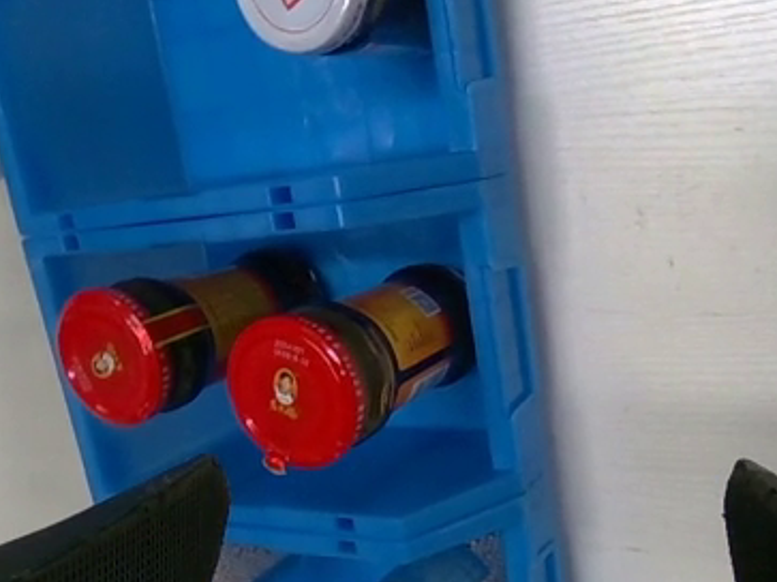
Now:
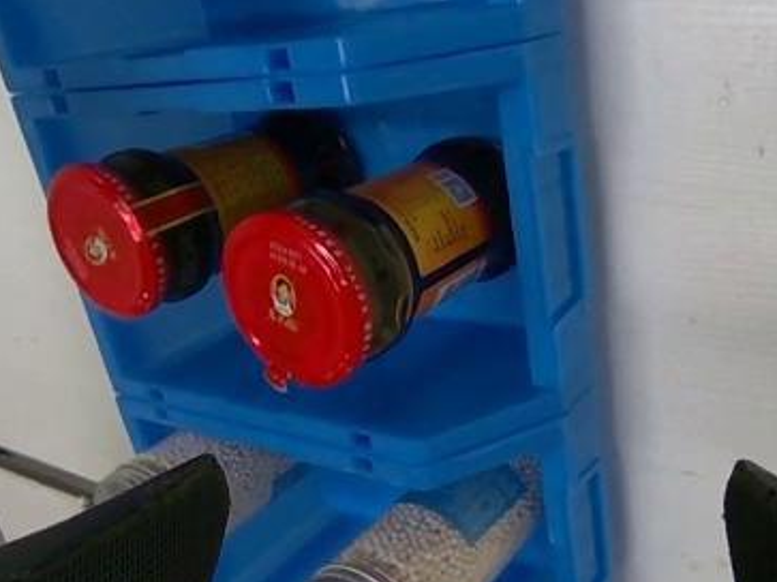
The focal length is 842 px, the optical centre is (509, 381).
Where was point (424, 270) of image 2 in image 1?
[402, 365]
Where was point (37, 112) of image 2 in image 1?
[48, 251]
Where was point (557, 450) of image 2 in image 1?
[518, 527]
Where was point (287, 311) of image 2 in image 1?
[288, 400]
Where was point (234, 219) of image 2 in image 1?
[232, 331]
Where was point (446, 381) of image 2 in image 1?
[415, 473]
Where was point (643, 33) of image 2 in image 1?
[570, 175]
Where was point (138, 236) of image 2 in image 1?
[147, 347]
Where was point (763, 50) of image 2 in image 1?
[666, 185]
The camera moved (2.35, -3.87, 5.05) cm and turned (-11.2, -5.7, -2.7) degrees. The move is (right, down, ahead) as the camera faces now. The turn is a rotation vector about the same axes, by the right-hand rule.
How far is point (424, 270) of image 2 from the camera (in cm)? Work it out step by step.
Match in image 1: (402, 365)
Lens distortion: small
Corrected for the turn = (402, 365) rotated by (11.2, 5.7, 2.7) degrees = (490, 195)
Disparity in y = 195 - 270 = -75 px
Pixels from centre = 195 - 381 = -186 px
Depth = (focal length · move down - pixels from centre · move ahead) / disparity = (842 · (-3.87) - (-186) · 5.05) / (-75) = (-3258.54 - (-939.3)) / (-75) = -2319.24 / (-75) = 30.9 cm
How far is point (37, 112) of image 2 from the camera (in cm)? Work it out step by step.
Match in image 1: (48, 251)
Lens distortion: small
Corrected for the turn = (48, 251) rotated by (11.2, 5.7, 2.7) degrees = (142, 65)
Disparity in x = 142 - 37 = 105 px
Pixels from centre = 142 - 509 = -367 px
Depth = (focal length · move right - pixels from centre · move ahead) / disparity = (842 · 2.35 - (-367) · 5.05) / 105 = (1978.7 - (-1853.35)) / 105 = 3832.05 / 105 = 36.5 cm
